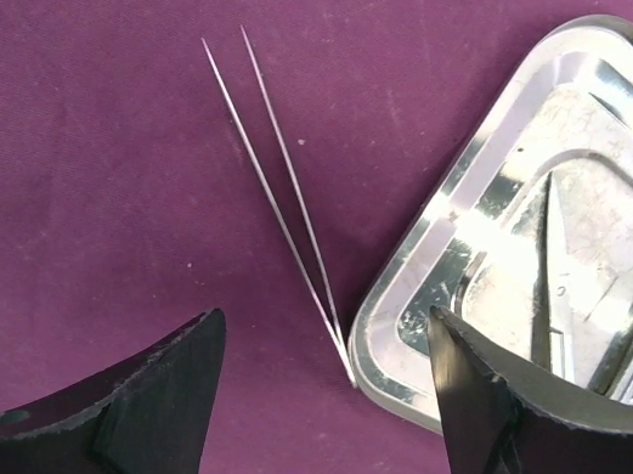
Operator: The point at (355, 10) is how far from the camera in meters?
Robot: 0.152 metres
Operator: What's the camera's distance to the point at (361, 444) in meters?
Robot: 0.193 metres
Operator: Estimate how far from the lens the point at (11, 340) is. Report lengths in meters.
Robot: 0.163 metres
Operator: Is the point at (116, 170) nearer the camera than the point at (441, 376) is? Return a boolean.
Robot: False
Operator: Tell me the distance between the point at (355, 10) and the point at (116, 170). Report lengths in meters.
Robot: 0.092 metres
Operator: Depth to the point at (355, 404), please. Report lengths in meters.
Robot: 0.188 metres
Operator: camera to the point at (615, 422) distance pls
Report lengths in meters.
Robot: 0.061 metres
